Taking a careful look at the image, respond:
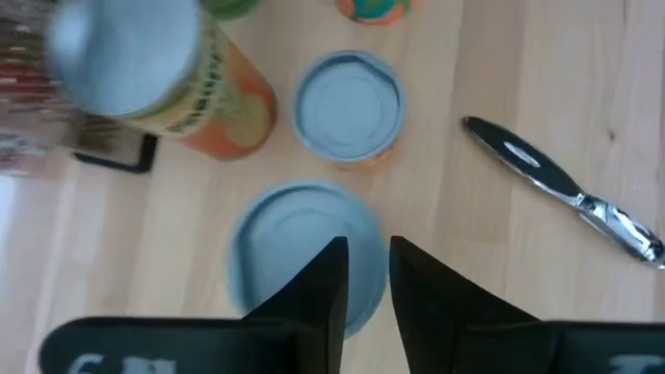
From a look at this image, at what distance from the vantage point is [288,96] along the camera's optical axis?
230mm

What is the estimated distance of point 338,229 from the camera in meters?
0.137

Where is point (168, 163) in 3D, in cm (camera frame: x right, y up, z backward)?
(-11.7, 1.9, -23.6)

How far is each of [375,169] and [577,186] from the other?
14.0 centimetres

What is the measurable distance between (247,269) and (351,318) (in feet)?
0.151

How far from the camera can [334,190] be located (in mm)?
134

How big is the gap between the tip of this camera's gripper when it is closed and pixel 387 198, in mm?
107

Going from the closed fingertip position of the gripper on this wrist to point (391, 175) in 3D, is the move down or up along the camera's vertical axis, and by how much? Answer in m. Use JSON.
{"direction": "up", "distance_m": 0.029}

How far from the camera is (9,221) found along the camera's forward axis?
0.992 feet

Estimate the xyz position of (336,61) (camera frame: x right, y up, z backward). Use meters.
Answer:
(0.000, 0.074, -0.194)

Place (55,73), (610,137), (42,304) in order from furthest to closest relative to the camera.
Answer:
1. (42,304)
2. (610,137)
3. (55,73)

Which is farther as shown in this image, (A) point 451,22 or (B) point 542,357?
(A) point 451,22

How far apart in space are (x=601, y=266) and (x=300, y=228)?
22.3 centimetres

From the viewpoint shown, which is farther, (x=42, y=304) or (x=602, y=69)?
(x=42, y=304)

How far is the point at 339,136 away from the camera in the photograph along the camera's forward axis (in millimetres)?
193

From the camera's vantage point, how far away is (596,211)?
0.724 ft

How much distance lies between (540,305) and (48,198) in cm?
41.5

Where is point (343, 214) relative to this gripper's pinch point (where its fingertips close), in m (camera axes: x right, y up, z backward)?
(-0.007, 0.009, -0.026)

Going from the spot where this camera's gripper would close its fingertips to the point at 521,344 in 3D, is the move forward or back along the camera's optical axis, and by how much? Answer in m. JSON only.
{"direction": "back", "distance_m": 0.068}

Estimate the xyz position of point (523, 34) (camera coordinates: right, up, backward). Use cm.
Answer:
(14.4, 11.9, -25.5)

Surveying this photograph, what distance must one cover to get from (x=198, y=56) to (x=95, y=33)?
0.049m

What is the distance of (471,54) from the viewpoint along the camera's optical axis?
0.259 m

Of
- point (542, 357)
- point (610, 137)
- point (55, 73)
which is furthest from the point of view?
point (610, 137)

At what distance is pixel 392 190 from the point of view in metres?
0.213

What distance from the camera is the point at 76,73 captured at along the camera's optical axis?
13.8cm

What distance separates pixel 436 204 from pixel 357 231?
93mm

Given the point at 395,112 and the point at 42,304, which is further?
the point at 42,304
